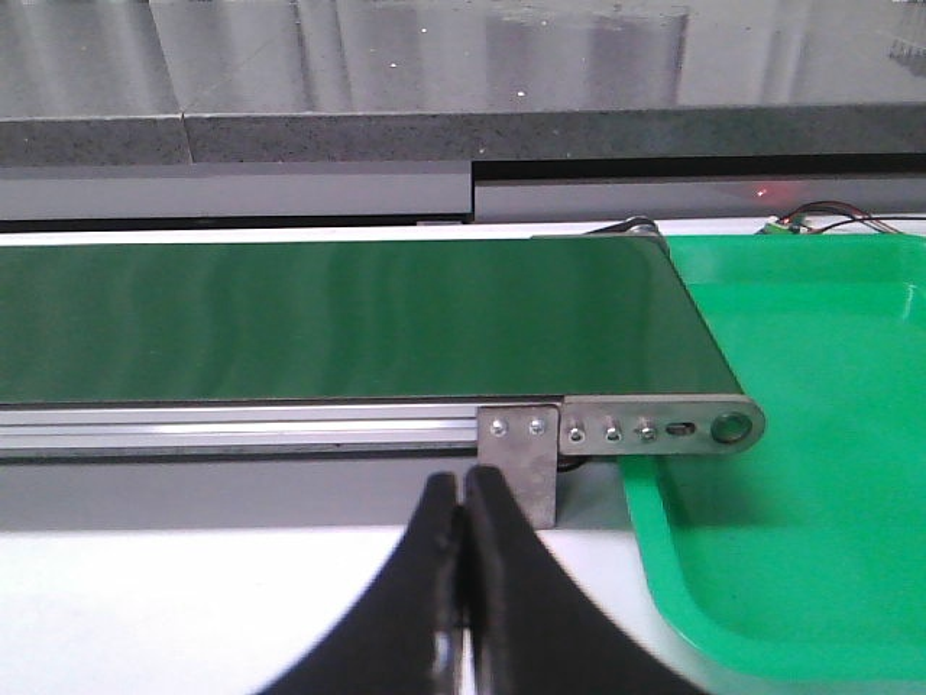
The green tray at (810,435) sits 0.309 m from the gripper's fingertips.
